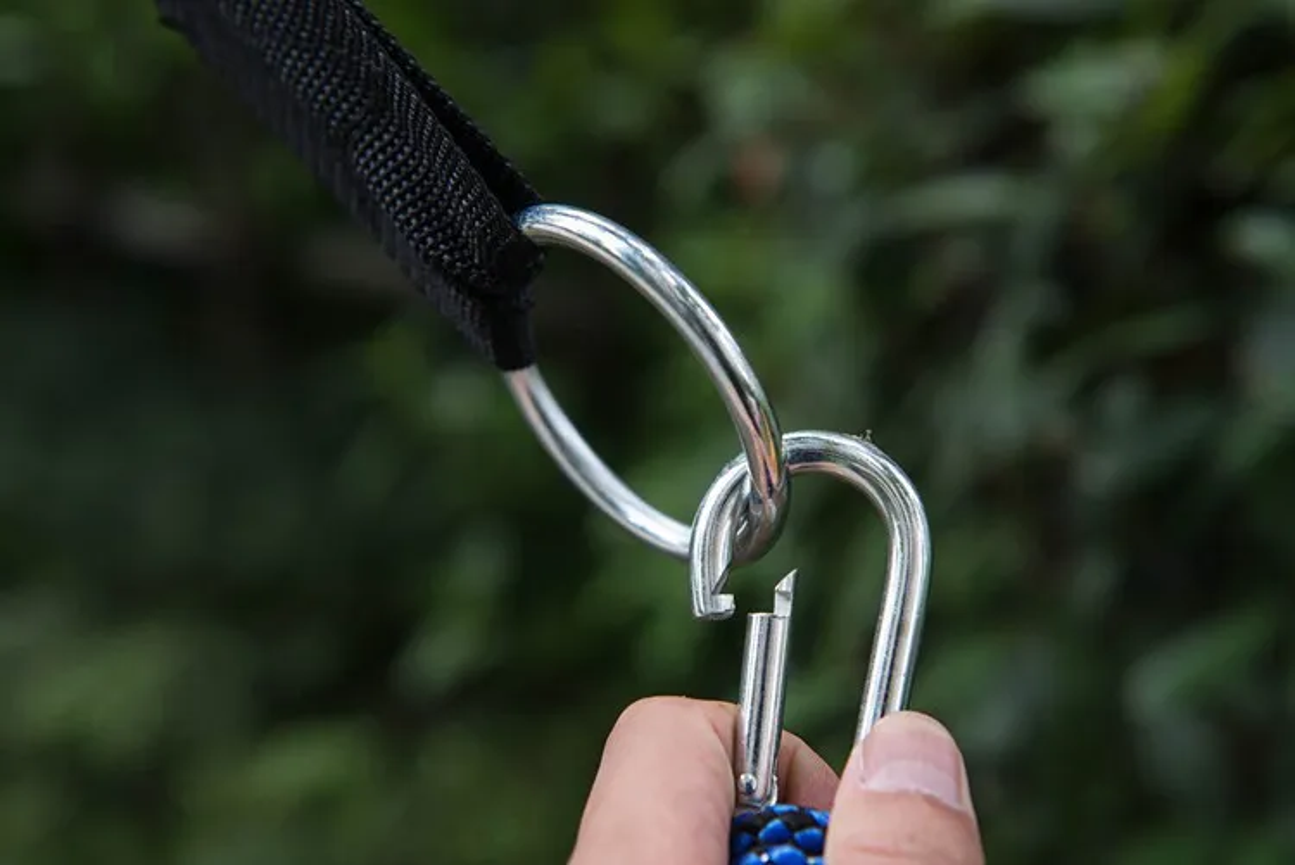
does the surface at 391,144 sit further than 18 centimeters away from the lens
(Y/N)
Y
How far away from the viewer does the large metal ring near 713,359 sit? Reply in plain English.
The camera is separated from the large metal ring near 713,359 by 27.6 centimeters.
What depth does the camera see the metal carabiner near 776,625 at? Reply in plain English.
The estimated depth of the metal carabiner near 776,625 from the camera is 28.8 centimeters.
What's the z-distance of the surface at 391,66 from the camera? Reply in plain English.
Measured from the camera, the surface at 391,66 is 31.0 centimeters away.
